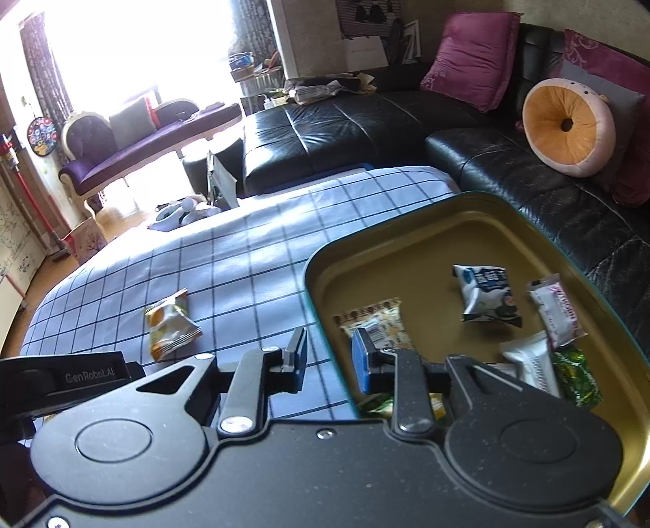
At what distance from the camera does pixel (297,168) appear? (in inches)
Estimated at 41.5 inches.
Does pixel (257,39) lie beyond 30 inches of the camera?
Yes
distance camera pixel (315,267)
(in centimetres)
I'd estimate 24.5 centimetres.
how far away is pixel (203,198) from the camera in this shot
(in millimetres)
Depth: 812 millimetres.
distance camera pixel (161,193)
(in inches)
Maybe 83.7 inches.
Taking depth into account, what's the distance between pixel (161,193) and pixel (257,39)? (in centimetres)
Around 144.1 centimetres, point to point.
